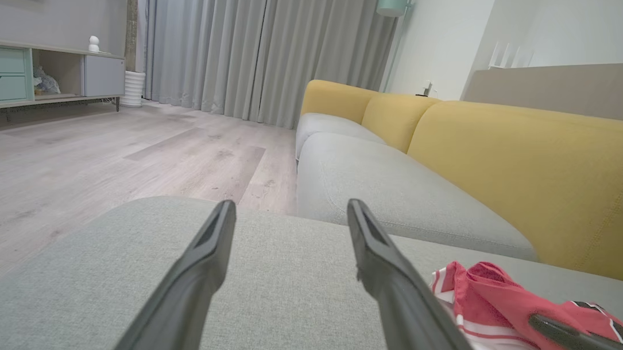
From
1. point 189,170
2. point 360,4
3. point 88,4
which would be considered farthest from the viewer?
point 360,4

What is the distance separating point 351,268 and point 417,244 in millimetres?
179

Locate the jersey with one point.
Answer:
(485, 291)

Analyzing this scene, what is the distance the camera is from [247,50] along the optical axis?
11.250ft

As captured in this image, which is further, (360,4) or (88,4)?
(360,4)

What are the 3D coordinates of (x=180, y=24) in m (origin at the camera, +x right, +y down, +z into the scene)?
(-1.575, -1.806, 3.285)

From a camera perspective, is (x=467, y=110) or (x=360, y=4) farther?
(x=360, y=4)

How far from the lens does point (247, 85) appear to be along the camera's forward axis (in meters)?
3.548

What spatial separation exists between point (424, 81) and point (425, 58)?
9.61 inches

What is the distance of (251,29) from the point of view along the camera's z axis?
11.041 feet

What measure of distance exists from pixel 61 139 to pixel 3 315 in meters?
1.875

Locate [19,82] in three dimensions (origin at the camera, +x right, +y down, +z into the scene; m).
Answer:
(-1.700, -0.546, 1.465)

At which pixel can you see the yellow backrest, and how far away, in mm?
(543, 171), 799 mm

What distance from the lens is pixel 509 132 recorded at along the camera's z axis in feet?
3.165

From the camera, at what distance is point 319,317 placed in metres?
0.256

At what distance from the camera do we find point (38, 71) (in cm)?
179.5

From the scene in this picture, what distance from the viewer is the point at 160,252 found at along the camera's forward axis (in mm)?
299

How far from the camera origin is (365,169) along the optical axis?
35.96 inches

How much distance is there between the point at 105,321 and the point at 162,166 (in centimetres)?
147.5
